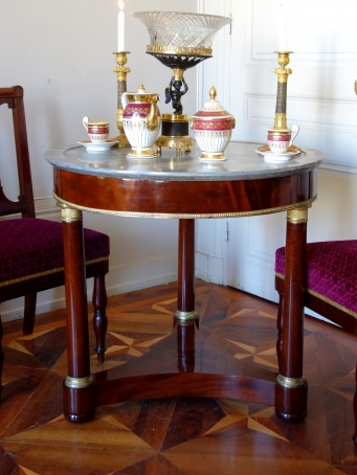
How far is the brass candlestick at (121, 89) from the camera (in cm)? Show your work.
Edges: (121, 51), (121, 146)
Real size ≈ 32.9 cm
Apparent size = 146 − 51 = 95 px
Focal length ≈ 640 px
Distance from the camera = focal length × real size / apparent size = 640 × 32.9 / 95 = 221.6 cm
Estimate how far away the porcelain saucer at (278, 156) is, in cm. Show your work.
Edges: (256, 150), (301, 152)
Real size ≈ 13.7 cm
Apparent size = √((301 − 256)² + (152 − 150)²) = 45 px
Distance from the camera = focal length × real size / apparent size = 640 × 13.7 / 45 = 194.8 cm
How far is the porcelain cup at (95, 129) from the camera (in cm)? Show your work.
Edges: (82, 124), (109, 124)
Real size ≈ 8.7 cm
Apparent size = 109 − 82 = 27 px
Distance from the camera = focal length × real size / apparent size = 640 × 8.7 / 27 = 206.2 cm
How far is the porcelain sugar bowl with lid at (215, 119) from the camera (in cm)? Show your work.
Edges: (212, 86), (220, 160)
Real size ≈ 21.8 cm
Apparent size = √((220 − 212)² + (160 − 86)²) = 74 px
Distance from the camera = focal length × real size / apparent size = 640 × 21.8 / 74 = 188.5 cm
